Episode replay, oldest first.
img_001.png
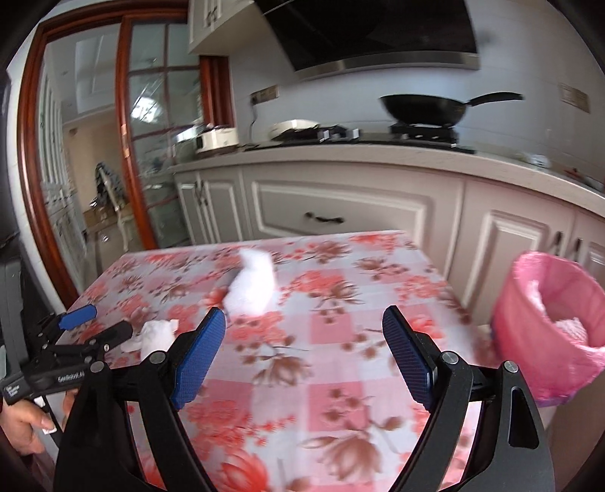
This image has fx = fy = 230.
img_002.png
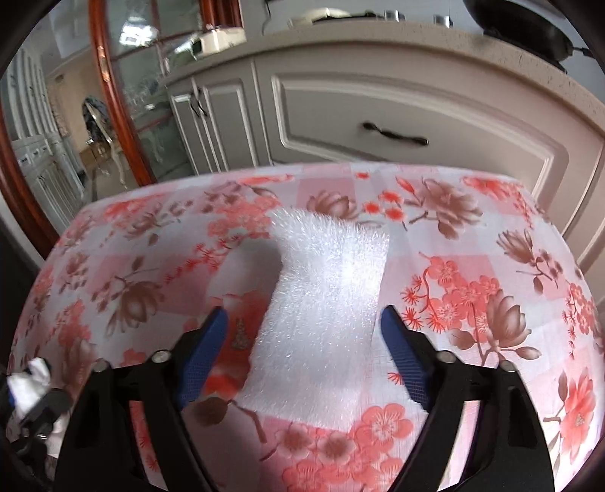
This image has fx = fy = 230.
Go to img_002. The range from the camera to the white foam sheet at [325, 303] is 10.4 centimeters.
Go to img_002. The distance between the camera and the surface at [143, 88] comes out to 84.6 centimeters.
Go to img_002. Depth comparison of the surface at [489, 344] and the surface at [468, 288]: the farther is the surface at [468, 288].
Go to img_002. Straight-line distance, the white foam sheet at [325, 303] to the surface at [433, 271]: 9.7 centimeters.
